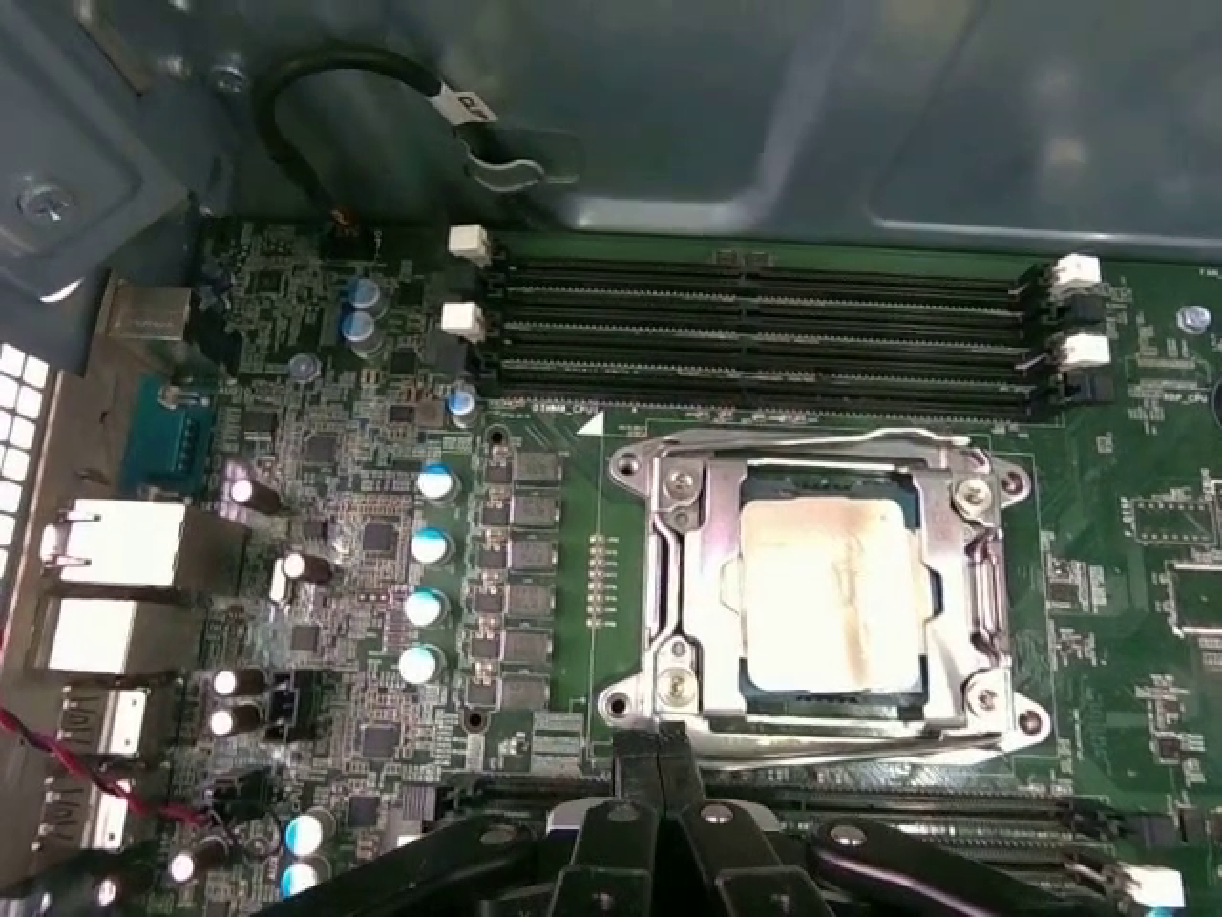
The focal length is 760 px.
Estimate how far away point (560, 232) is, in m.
0.20
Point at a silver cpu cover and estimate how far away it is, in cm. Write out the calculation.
Pixel: (791, 597)
Edge pixels: (645, 600), (1006, 597)
Size in the image = sqrt((1006 - 645)^2 + (600 - 597)^2) = 361 px
True size: about 8.3 cm
Depth = focal length * true size / size in the image = 760 * 8.3 / 361 = 17.5 cm
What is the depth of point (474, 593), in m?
0.18
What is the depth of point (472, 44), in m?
0.14
